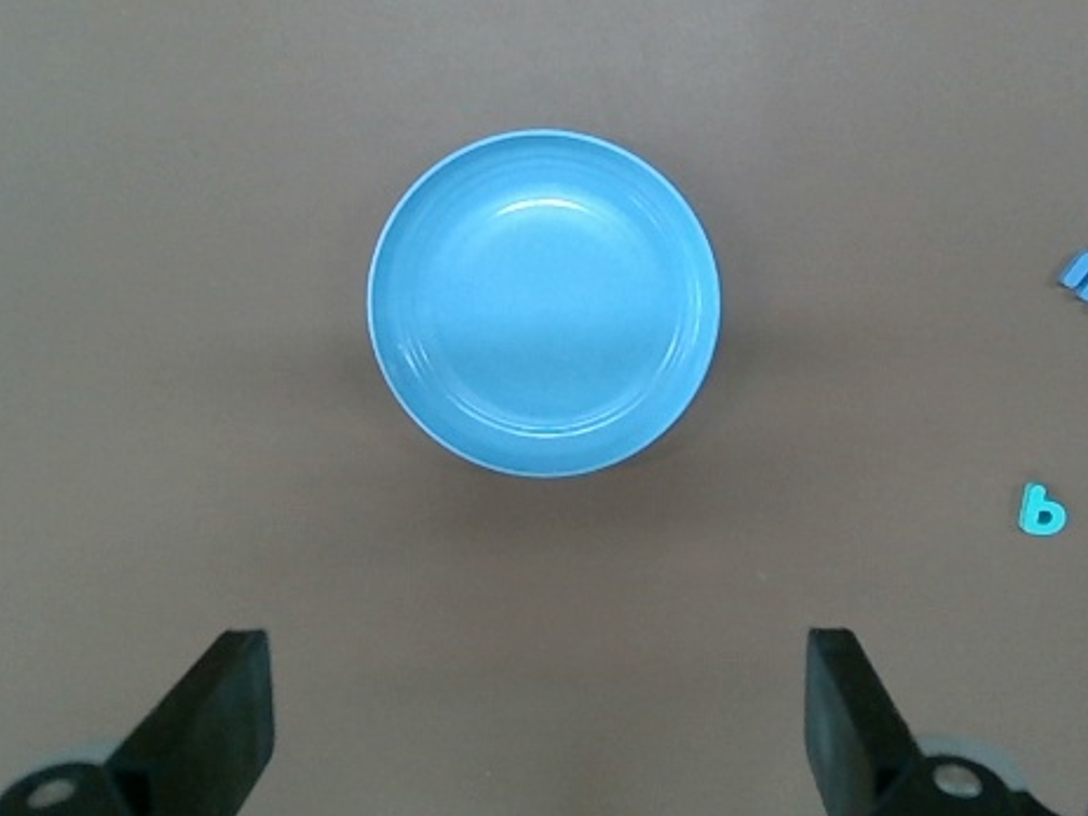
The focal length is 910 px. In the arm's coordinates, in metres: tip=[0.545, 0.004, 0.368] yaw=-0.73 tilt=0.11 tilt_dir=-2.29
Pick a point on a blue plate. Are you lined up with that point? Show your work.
Blue plate: pixel (540, 289)
Spot straight below the gripper: (579, 290)
Offset right in the picture ≈ -0.023 m
Offset up in the picture ≈ 0.001 m
Picture right, in the arm's axes = (cos(yaw), sin(yaw)) = (cos(-0.73), sin(-0.73)) = (0.745, -0.667)
Picture up, in the arm's axes = (-sin(yaw), cos(yaw)) = (0.667, 0.745)
Move = offset right · picture right + offset up · picture up = -0.023 · (0.745, -0.667) + 0.001 · (0.667, 0.745) = (-0.016, 0.016) m
Goal = tip + move = (0.545, 0.004) + (-0.016, 0.016) = (0.529, 0.020) m
Length of the move = √((-0.016)² + 0.016²) = 0.023 m
Lined up (within 0.02 m)? 0.023 ≥ 0.02, so no
